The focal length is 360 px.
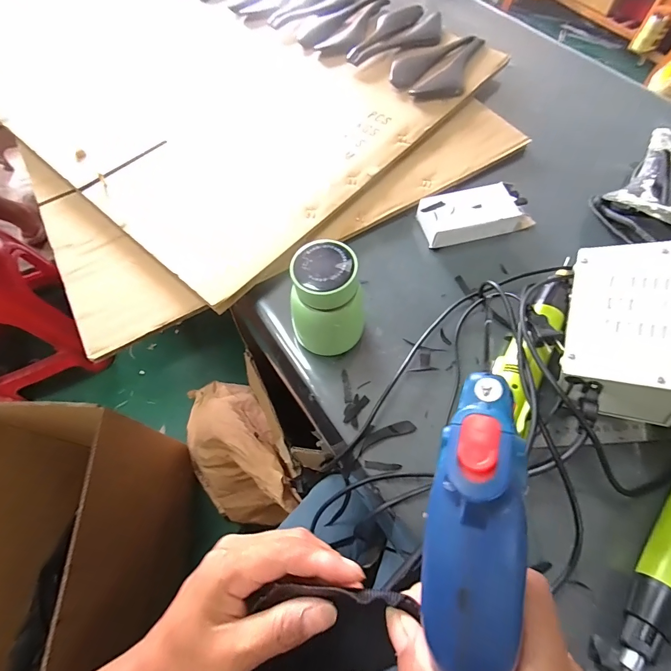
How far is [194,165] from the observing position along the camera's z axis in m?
0.557

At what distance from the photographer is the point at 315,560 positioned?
0.631ft

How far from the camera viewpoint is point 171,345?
1.418 meters

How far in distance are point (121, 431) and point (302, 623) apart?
0.797m

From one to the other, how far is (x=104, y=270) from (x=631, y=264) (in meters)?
0.601

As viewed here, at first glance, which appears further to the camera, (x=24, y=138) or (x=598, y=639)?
(x=24, y=138)

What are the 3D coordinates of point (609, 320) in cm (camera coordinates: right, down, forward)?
(25.0, -1.4, 32.7)

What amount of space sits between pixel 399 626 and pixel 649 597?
10.42 inches

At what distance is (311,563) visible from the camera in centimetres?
19.1

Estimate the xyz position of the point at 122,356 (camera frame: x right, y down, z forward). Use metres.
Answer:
(-0.812, 0.081, 1.365)

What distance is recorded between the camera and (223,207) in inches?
21.18

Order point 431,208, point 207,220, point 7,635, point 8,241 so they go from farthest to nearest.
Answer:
1. point 8,241
2. point 7,635
3. point 207,220
4. point 431,208

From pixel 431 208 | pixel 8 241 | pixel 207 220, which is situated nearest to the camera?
pixel 431 208

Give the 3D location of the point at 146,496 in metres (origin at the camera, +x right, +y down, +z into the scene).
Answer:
(-0.488, 0.415, 0.923)

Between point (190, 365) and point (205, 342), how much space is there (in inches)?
4.34

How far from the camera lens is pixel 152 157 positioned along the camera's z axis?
1.806 feet

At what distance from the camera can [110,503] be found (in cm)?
83.7

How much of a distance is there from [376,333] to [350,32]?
2.140 ft

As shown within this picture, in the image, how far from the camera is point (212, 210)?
1.765 feet

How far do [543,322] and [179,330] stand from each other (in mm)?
1341

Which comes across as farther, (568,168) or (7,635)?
(7,635)

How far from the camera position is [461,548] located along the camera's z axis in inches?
5.80

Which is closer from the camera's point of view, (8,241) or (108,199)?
(108,199)
